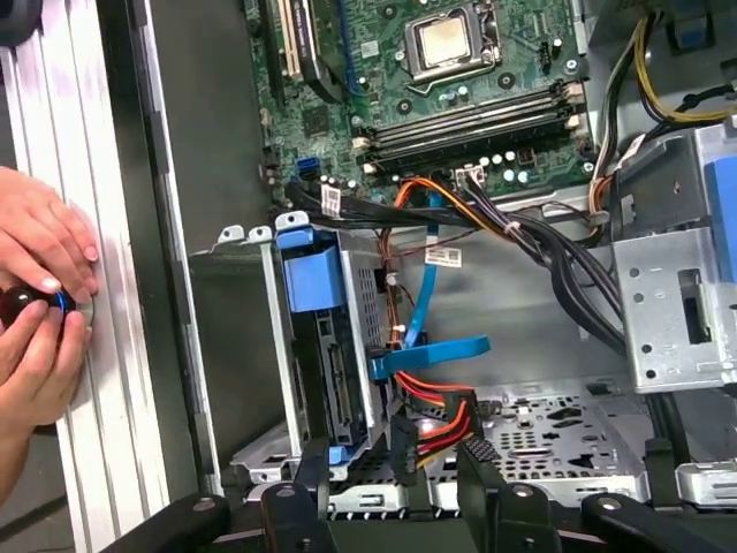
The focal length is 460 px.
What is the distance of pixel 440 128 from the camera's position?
33.4 cm

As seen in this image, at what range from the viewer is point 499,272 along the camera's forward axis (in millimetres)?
349

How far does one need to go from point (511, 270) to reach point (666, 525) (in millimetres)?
256

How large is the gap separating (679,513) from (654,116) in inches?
8.97

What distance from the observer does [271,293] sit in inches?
9.01

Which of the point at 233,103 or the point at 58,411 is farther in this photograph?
the point at 58,411

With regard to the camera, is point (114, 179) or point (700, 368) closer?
point (700, 368)

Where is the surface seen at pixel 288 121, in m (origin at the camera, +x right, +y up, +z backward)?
(-0.064, 0.133, -0.374)

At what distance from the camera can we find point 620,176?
0.811 feet

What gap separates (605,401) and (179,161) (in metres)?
0.299

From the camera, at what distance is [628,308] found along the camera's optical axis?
17.9 centimetres

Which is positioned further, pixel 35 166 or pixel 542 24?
pixel 35 166

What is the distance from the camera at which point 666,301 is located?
0.175 meters

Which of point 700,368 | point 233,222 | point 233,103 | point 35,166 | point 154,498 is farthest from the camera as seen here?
point 35,166

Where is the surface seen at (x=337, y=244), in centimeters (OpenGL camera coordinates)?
(-1.4, 1.9, -23.2)

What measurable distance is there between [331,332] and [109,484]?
383 mm

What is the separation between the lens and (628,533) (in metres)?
0.104

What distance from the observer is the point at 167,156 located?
0.231 m

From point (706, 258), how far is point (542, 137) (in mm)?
175

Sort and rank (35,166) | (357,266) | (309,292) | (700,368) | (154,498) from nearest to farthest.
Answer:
1. (700,368)
2. (309,292)
3. (357,266)
4. (154,498)
5. (35,166)

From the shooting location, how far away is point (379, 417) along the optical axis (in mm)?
238

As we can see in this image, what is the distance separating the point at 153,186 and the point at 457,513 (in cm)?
20.7

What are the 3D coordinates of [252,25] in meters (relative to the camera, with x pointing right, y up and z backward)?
(-0.094, 0.212, -0.372)
